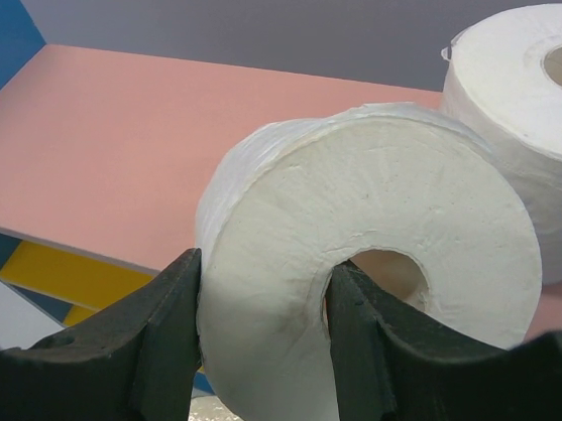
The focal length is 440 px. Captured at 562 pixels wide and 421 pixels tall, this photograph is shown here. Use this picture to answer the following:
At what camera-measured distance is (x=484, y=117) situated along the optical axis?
0.184m

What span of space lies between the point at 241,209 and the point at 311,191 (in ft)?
0.065

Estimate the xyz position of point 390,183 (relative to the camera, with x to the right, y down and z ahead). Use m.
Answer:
(0.031, -0.008, 0.124)

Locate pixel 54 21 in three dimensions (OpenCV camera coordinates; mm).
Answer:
(-327, -274, 619)

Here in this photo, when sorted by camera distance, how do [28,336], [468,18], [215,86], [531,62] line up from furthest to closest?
1. [28,336]
2. [468,18]
3. [215,86]
4. [531,62]

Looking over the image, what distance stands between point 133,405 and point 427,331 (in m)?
0.052

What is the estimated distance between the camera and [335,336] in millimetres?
123

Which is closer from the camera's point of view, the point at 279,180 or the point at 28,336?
the point at 279,180

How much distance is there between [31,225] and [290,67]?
41.3 centimetres

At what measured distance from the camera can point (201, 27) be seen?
57.9 centimetres

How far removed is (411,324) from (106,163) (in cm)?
29.4

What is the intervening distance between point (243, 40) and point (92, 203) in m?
0.366

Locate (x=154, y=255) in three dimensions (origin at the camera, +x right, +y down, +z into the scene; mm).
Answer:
(-80, 28, 276)

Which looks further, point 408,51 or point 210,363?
point 408,51

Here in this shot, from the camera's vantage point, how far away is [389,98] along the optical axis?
339 millimetres

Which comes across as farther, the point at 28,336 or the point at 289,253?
the point at 28,336

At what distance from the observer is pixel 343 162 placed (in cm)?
12.1

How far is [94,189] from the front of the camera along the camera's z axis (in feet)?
1.025

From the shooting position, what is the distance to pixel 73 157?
1.093 feet

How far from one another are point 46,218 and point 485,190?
282 mm

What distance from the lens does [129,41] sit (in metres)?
0.619

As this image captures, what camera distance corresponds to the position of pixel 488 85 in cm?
19.2

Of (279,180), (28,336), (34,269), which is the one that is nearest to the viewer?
(279,180)
